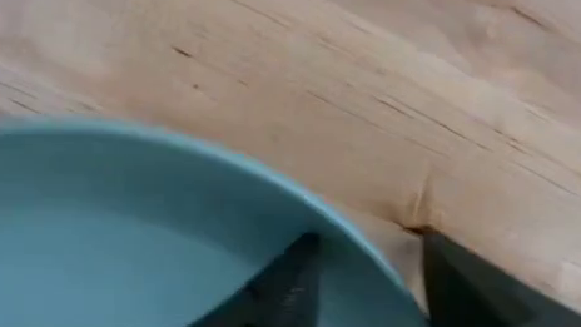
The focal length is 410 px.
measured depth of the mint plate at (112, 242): 10.7 cm
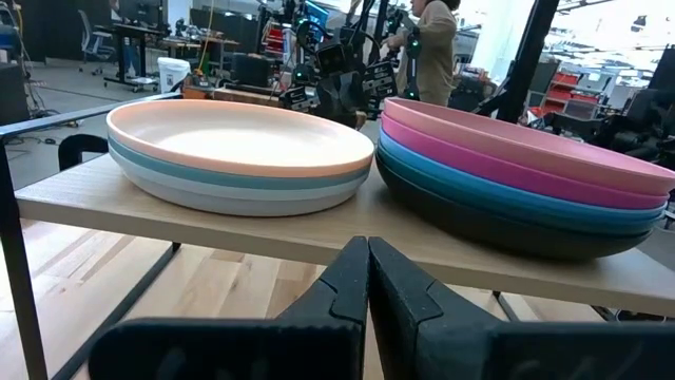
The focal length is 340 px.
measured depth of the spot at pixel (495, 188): 19.3 cm
